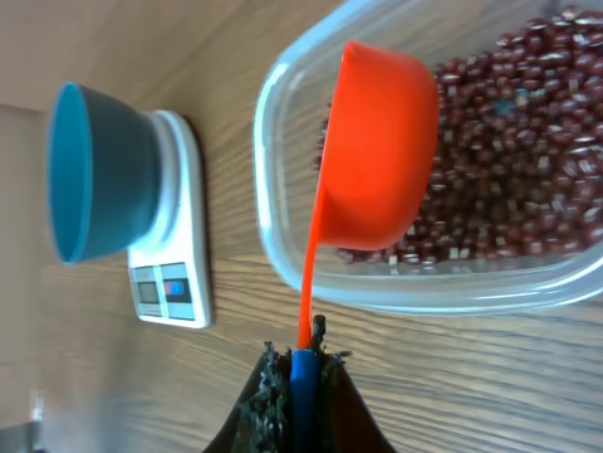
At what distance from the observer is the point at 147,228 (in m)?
0.39

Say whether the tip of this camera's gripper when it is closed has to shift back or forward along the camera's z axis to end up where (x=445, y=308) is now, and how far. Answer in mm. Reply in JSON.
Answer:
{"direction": "forward", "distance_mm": 39}

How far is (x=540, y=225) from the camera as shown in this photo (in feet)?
0.48

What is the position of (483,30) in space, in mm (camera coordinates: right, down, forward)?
(88, -95, 194)

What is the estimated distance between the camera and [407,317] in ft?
0.74

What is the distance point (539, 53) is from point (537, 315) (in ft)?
0.35

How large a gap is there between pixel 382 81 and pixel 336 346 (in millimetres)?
195

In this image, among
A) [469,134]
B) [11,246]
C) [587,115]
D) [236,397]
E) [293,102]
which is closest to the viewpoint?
[587,115]

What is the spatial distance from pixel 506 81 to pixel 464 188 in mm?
45

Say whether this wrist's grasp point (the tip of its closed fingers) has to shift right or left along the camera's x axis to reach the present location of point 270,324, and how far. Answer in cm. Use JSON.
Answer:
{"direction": "left", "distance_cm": 2.6}

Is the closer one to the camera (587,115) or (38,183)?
(587,115)

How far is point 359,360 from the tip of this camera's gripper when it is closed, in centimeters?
16.6

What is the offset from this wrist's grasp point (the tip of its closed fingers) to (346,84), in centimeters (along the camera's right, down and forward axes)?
(1.0, -7.3, 1.6)

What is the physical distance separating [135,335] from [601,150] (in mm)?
536

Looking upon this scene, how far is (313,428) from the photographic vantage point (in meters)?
0.07

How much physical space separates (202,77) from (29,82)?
2.139 ft

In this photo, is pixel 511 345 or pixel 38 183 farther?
pixel 38 183

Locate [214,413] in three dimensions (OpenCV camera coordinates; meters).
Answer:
(-0.081, 0.175, 0.383)

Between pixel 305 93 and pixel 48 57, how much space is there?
75.6 centimetres

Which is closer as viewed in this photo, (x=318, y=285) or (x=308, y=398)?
(x=308, y=398)

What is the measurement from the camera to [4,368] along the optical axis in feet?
3.26

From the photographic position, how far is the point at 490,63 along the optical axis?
163mm

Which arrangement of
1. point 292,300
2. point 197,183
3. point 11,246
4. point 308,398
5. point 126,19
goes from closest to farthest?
point 308,398 < point 292,300 < point 197,183 < point 126,19 < point 11,246

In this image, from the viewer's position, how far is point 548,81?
14.7cm

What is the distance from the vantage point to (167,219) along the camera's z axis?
383 millimetres

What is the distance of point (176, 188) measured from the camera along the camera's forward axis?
0.38 metres

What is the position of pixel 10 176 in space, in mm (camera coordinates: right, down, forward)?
(-709, -121, 1007)
